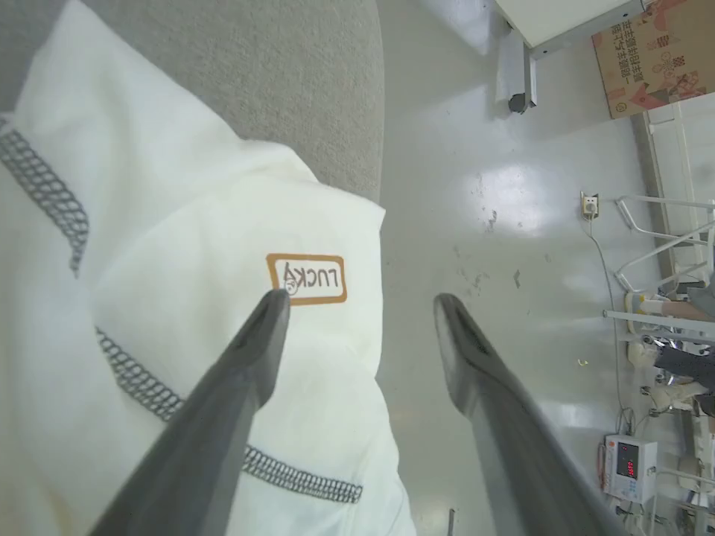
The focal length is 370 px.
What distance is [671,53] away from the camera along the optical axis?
5.455 ft

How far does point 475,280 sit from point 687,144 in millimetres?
2222

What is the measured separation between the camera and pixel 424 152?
859 millimetres

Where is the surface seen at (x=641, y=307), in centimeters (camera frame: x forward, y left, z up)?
(193.3, -149.6, -21.1)

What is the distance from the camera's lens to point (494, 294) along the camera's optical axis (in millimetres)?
1040

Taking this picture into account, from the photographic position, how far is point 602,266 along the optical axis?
170.1cm

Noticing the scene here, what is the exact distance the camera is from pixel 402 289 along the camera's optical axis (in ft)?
2.562

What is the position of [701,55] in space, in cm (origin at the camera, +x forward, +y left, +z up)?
(159.8, -155.2, 95.9)

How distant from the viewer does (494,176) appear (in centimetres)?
107.9

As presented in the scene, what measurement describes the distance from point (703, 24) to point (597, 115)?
533mm

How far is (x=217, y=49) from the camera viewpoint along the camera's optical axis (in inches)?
5.75

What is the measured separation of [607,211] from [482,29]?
3.950ft

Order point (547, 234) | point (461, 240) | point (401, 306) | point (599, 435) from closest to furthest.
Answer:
point (401, 306)
point (461, 240)
point (547, 234)
point (599, 435)

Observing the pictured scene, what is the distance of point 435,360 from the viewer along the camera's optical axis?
832 millimetres

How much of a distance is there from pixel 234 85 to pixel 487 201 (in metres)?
0.990

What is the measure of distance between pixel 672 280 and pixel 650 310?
614mm

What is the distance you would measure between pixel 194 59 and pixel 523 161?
1.268 meters

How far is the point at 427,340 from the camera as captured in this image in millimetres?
821

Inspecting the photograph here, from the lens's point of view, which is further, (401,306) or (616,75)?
(616,75)

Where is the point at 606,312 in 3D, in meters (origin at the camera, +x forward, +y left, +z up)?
(1.703, -1.150, -0.206)

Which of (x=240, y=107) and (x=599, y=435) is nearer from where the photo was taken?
(x=240, y=107)

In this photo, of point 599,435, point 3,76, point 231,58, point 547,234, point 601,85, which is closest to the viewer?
point 3,76
